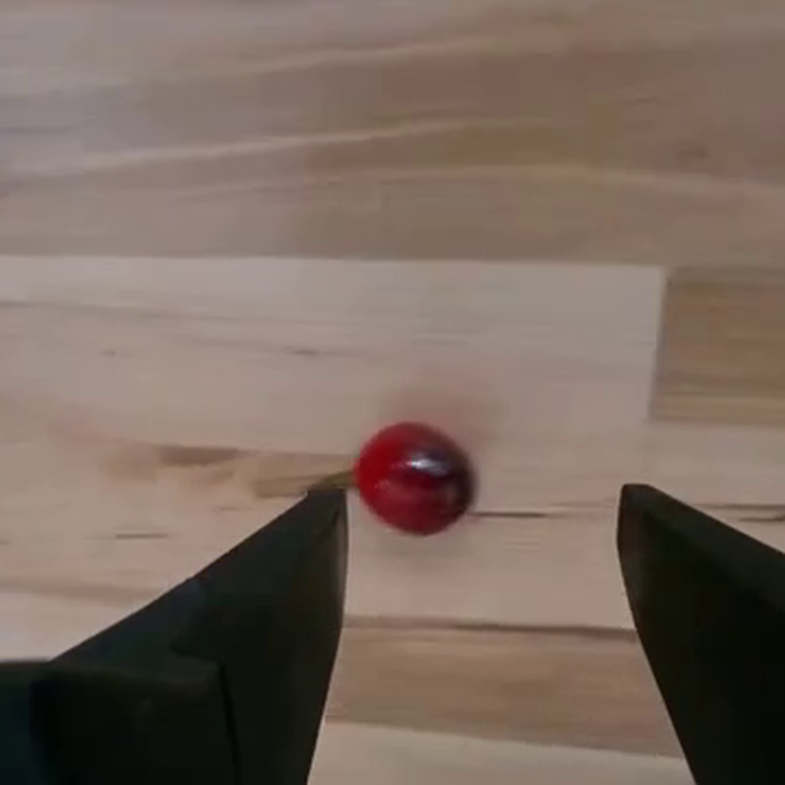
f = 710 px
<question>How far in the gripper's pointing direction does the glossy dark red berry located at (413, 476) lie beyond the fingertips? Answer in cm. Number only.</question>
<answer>2.6</answer>
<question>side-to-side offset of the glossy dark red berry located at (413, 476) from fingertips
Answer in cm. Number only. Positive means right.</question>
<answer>-1.3</answer>
